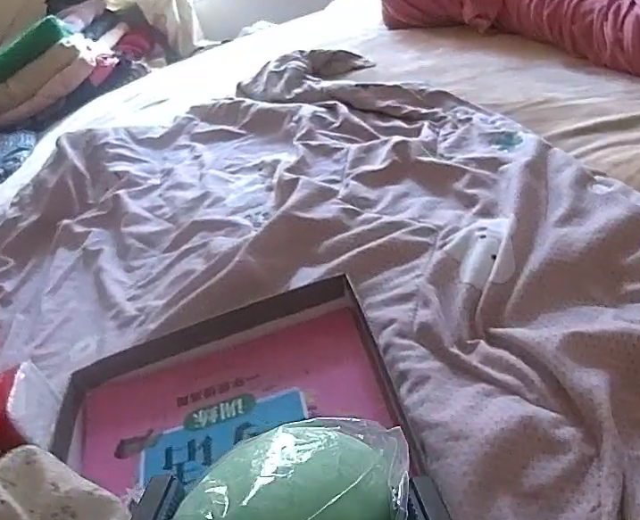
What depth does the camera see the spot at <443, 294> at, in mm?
About 377 mm.
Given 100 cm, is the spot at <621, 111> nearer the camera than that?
Yes.
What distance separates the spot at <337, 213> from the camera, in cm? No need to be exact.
Depth: 52 cm.
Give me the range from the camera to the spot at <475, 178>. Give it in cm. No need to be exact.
Looks like 50 cm.
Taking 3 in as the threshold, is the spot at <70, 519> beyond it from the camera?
Yes.
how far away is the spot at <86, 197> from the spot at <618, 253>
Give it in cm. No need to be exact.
Best guess: 72 cm.
